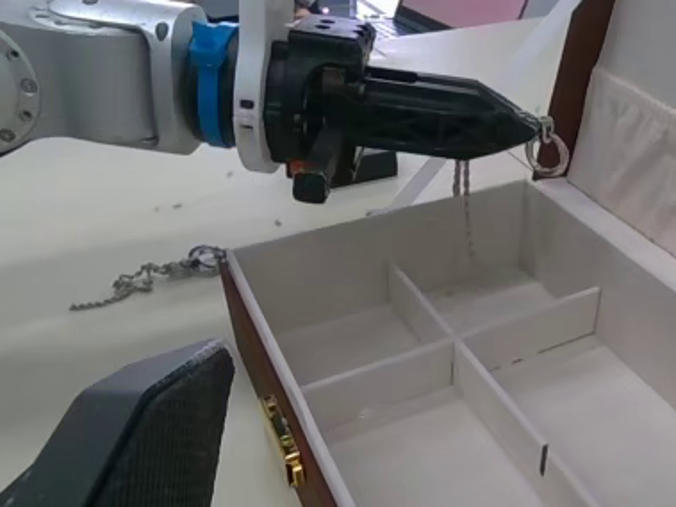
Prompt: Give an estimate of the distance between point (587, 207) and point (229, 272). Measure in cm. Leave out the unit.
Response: 17.9

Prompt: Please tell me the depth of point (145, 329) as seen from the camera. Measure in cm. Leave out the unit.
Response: 37.6

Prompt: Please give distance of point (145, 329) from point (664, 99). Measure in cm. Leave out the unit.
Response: 28.1

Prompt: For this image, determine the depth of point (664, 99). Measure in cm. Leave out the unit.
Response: 31.3

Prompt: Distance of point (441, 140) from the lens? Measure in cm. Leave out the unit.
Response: 29.0

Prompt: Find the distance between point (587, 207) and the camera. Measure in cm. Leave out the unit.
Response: 34.6

